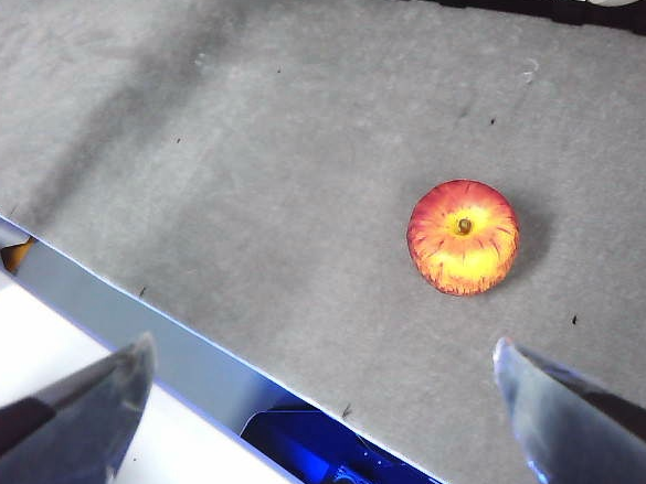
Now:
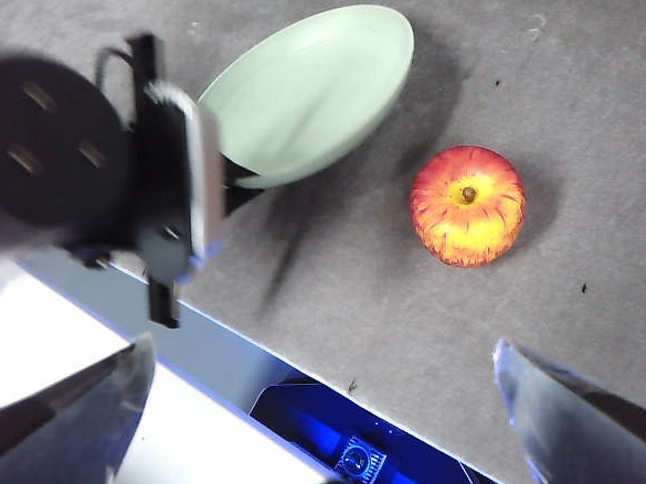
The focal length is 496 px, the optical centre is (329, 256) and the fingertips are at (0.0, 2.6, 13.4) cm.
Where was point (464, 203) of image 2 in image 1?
[460, 234]
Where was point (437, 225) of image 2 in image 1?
[434, 254]
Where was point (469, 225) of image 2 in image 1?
[465, 255]
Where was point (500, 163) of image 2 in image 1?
[495, 197]
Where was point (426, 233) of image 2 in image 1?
[423, 261]
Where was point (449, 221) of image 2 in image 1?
[446, 250]
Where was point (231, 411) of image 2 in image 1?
[224, 432]
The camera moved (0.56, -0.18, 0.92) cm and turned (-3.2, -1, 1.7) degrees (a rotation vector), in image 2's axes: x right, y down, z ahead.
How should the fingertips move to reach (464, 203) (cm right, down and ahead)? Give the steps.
Match in image 1: (460, 234)
Lens distortion: small
Corrected for the turn = (460, 234) rotated by (3.2, 1, -1.7) degrees = (469, 202)
Disparity in x = 469 - 464 = 5 px, too small to triangulate
Depth: about 29.5 cm
Right of the camera = (x - centre x) * depth / focal length = (464 - 329) * 29.5 / 496 = 8.0 cm
Down from the camera = (y - centre y) * depth / focal length = (203 - 256) * 29.5 / 496 = -3.2 cm
From the fingertips = (right, down, depth) - fingertips = (8.0, -3.2, 29.5) - (0.0, 2.6, 13.4) = (8.0, -5.8, 16.1) cm
Is that point where the fingertips would close? no
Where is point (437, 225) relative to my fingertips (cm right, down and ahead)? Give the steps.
Match in image 1: (434, 254)
Lens distortion: small
Corrected for the turn = (434, 254) rotated by (3.2, 1, -1.7) degrees = (443, 223)
Disparity in x = 443 - 437 = 6 px, too small to triangulate
Depth: about 29.1 cm
Right of the camera = (x - centre x) * depth / focal length = (437 - 329) * 29.1 / 496 = 6.3 cm
Down from the camera = (y - centre y) * depth / focal length = (225 - 256) * 29.1 / 496 = -1.8 cm
From the fingertips = (right, down, depth) - fingertips = (6.3, -1.8, 29.1) - (0.0, 2.6, 13.4) = (6.3, -4.4, 15.7) cm
Is that point where the fingertips would close? no
